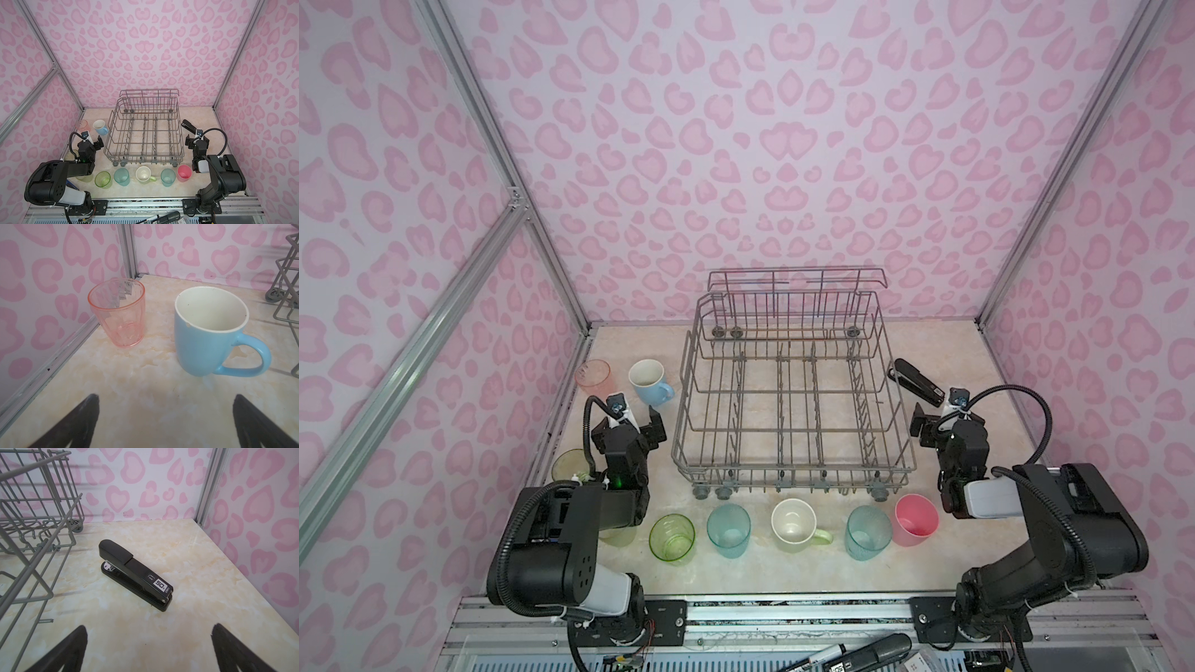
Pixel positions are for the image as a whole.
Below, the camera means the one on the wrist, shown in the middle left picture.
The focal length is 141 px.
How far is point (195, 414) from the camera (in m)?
0.178
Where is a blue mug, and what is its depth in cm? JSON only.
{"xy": [205, 348], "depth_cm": 15.3}
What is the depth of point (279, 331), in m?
0.277
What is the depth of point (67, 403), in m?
0.190
